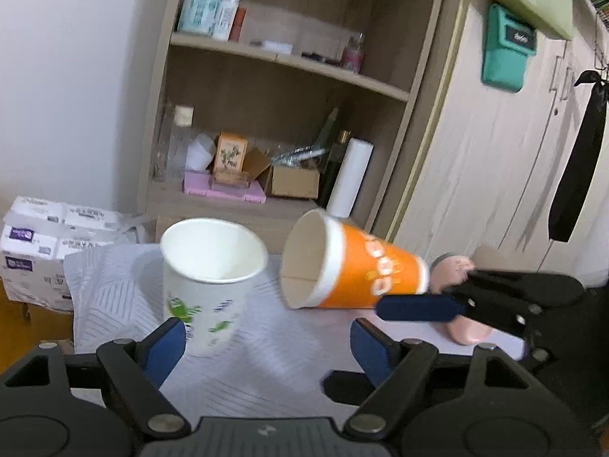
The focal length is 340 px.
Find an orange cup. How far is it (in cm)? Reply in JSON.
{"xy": [352, 267], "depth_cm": 27.9}
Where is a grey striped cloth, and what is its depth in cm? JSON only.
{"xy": [282, 365], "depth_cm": 24.7}
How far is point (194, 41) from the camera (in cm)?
48.0
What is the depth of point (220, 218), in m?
0.637
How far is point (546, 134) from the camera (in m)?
0.617
